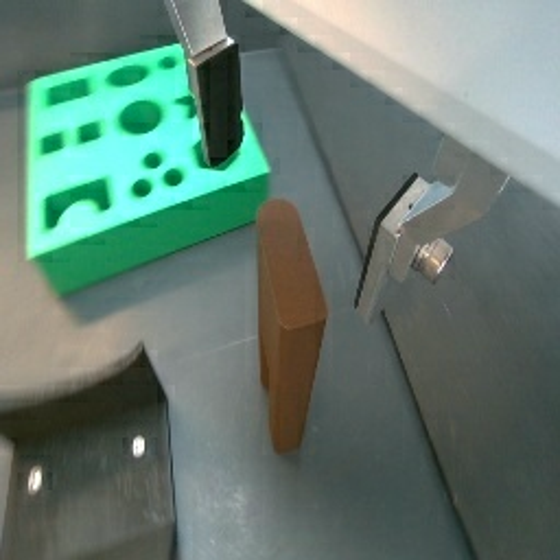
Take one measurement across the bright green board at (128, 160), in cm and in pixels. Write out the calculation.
Actual size ≈ 22.9 cm
Opposite edges: (92, 67), (164, 253)
Size in the image = √((164 - 92)² + (253 - 67)²) = 199 px
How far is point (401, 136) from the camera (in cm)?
35.0
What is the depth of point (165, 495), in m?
0.253
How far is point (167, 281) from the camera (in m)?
0.348
